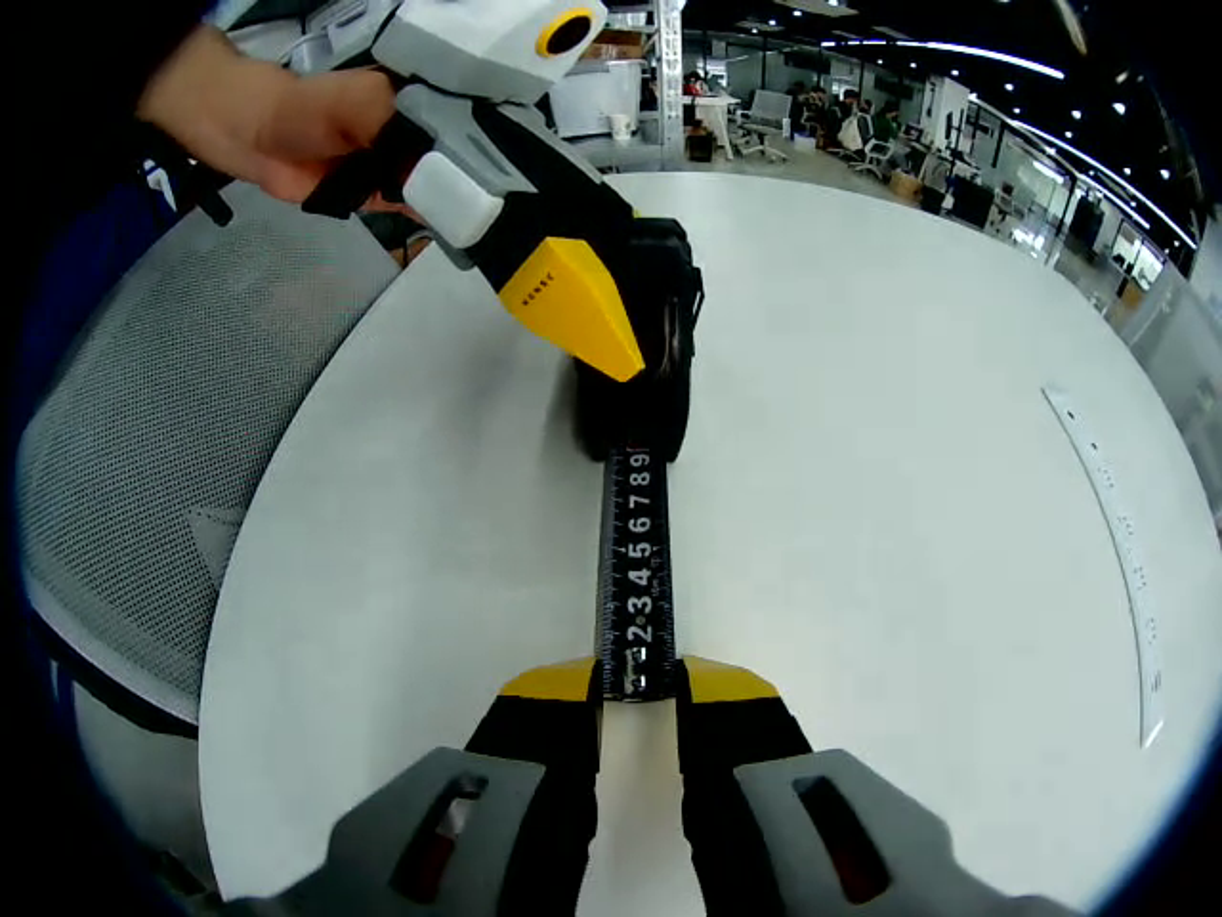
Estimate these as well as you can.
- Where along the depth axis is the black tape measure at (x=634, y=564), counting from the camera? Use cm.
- Roughly 12.5 cm
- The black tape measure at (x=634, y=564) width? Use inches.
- Roughly 0.9 in
